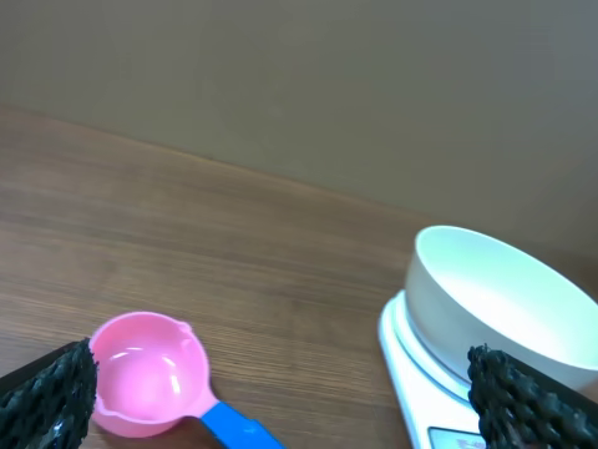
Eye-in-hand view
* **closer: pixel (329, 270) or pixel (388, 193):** pixel (329, 270)
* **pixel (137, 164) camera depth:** 53 cm
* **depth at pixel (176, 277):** 37 cm
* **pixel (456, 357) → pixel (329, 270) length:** 19 cm
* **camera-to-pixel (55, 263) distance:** 33 cm
